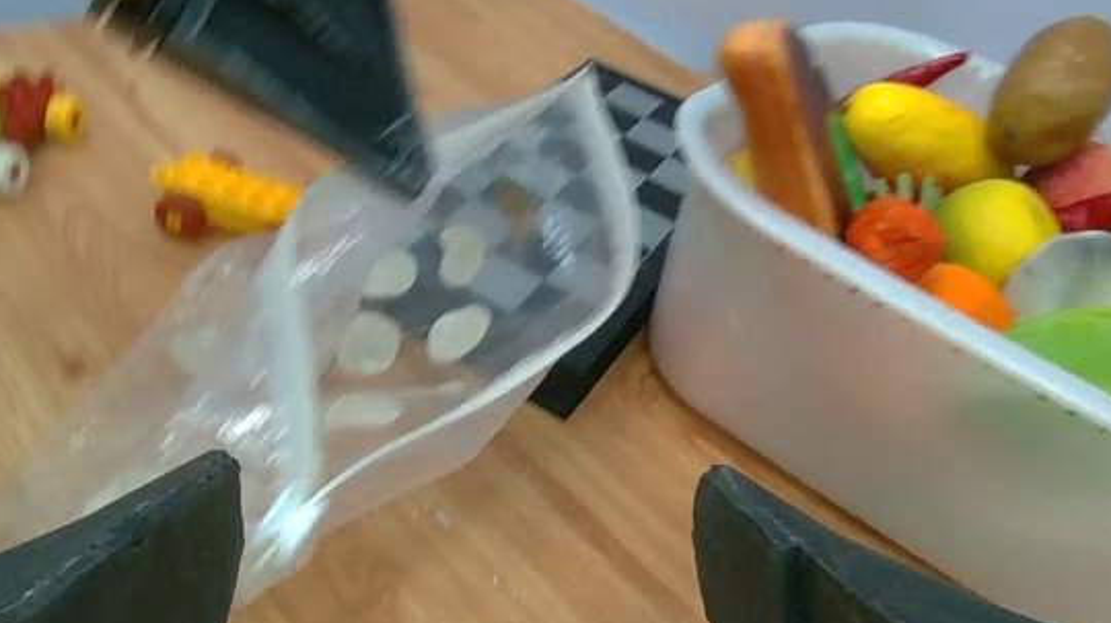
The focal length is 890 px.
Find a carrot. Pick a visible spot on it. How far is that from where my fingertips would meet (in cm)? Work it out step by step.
Where the fingertips would meet: pixel (465, 476), depth ≈ 14.9 cm
Carrot: pixel (893, 235), depth ≈ 37.3 cm
Ahead = object depth - fingertip depth = 37.3 - 14.9 = 22.4 cm
Right of the fingertips ≈ 17.3 cm
Down from the fingertips ≈ -7.5 cm
Straight-line distance = sqrt(ahead^2 + right^2 + down^2) = sqrt(22.4^2 + 17.3^2 + (-7.5)^2) = 29.3 cm
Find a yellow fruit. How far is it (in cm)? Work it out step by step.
Position in the image: (998, 221)
Opposite edges: (960, 189), (1021, 260)
Size in the image = sqrt((1021 - 960)^2 + (260 - 189)^2) = 94 px
True size ≈ 4.7 cm
Distance from the camera = focal length * true size / size in the image = 890 * 4.7 / 94 = 44.5 cm
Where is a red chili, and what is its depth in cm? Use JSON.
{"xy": [1101, 210], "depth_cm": 45.2}
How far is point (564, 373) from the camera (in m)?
0.45
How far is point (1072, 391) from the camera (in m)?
0.32
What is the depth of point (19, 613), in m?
0.08
